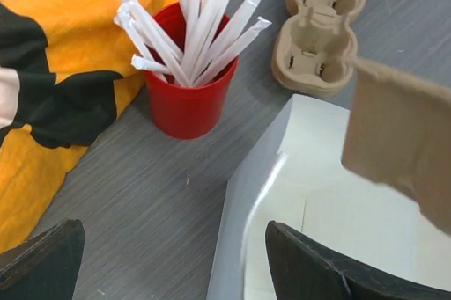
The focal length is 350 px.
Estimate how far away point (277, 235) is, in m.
0.13
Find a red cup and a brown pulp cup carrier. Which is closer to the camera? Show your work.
Red cup: at (185, 113), depth ≈ 41.1 cm
Brown pulp cup carrier: at (316, 41), depth ≈ 48.8 cm
Depths: 41.1 < 48.8
Closer to the camera: red cup
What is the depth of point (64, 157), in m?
0.44
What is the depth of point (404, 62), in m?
0.53
